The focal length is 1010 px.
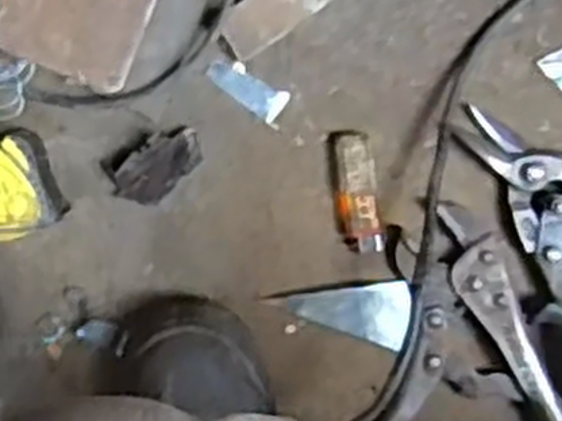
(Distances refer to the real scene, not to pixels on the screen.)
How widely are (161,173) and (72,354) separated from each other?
147 mm

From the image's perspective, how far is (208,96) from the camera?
0.659 m

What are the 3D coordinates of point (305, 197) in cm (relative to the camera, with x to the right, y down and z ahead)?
(1.6, -0.8, 68.0)

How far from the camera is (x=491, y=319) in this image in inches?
26.45

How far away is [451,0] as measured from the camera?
654mm

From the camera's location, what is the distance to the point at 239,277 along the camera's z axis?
68.5 cm

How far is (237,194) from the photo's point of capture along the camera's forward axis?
67.6 centimetres

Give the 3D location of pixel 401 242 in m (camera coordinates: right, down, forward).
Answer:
(0.077, 0.021, 0.669)

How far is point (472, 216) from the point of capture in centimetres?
67.1

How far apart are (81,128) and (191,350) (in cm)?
16.4

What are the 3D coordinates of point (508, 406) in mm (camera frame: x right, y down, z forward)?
(149, 131, 695)

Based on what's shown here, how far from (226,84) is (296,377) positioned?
0.674 ft

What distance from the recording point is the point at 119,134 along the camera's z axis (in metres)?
0.663

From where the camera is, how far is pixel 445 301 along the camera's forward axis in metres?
0.673

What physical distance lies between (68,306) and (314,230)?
177 millimetres

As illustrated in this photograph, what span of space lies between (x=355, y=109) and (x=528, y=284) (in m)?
0.158

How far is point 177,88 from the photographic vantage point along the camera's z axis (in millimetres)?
656

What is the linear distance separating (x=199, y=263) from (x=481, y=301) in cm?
18.5
